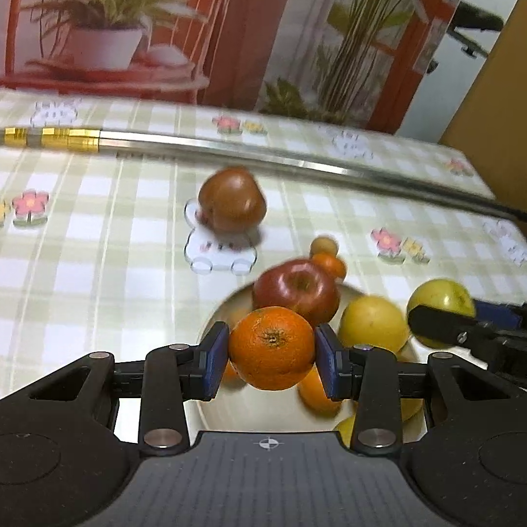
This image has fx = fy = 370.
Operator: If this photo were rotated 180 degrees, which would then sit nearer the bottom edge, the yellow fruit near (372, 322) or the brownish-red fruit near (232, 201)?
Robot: the brownish-red fruit
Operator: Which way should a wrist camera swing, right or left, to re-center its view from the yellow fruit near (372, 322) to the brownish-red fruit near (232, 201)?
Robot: left
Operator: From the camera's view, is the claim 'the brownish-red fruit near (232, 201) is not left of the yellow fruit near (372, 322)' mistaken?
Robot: yes
